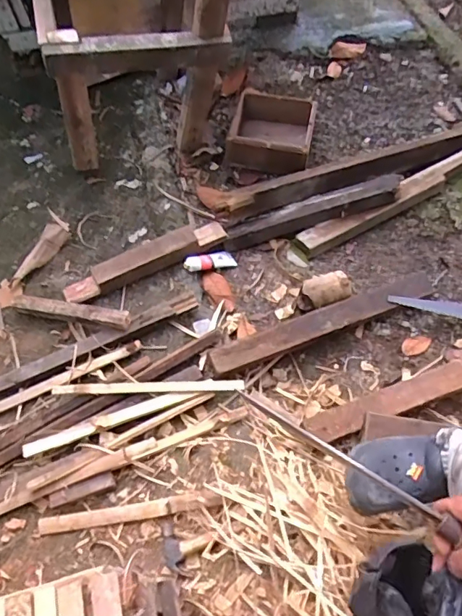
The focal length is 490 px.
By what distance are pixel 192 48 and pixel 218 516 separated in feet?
3.139

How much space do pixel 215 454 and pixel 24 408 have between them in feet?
1.335

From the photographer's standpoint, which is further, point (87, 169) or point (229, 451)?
point (87, 169)

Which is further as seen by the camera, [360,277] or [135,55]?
[360,277]

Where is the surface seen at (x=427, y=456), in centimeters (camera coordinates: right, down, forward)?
(32.2, 24.4, 80.5)

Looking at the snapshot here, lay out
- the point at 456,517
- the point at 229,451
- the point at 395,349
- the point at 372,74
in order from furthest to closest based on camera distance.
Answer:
the point at 372,74
the point at 395,349
the point at 229,451
the point at 456,517

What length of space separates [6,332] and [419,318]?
0.943m

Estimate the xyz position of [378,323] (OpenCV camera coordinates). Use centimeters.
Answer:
(34.3, 3.6, 114.3)

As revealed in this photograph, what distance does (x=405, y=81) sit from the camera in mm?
1534

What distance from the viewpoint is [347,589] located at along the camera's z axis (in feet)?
2.630

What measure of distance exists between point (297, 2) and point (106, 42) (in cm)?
82.8

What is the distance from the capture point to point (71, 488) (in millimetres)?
917

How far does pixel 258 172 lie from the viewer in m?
1.399

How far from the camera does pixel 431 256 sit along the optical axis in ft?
4.109

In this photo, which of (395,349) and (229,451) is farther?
(395,349)

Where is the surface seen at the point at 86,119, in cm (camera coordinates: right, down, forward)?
(-34.8, -45.4, 118.2)

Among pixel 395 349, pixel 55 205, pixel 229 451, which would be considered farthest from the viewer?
pixel 55 205

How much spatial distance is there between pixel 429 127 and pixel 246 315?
84.7 centimetres

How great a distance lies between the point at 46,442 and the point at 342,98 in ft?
4.248

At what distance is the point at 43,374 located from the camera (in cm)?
103.9

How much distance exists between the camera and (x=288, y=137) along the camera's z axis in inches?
56.59

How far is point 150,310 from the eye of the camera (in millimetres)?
1089

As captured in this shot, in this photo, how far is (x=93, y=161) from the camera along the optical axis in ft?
4.316
